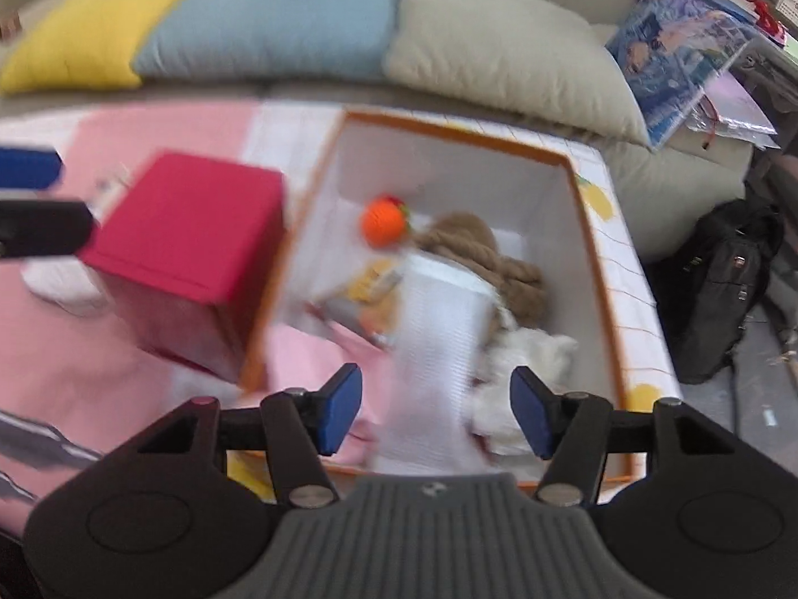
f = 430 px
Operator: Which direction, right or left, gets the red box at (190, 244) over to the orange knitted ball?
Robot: Right
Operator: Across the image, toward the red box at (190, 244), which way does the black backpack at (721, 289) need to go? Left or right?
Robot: Left
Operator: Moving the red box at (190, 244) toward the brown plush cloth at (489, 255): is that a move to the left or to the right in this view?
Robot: Right
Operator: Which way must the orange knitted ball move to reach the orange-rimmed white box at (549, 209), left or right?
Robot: Right
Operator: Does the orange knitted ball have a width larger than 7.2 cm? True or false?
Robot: False
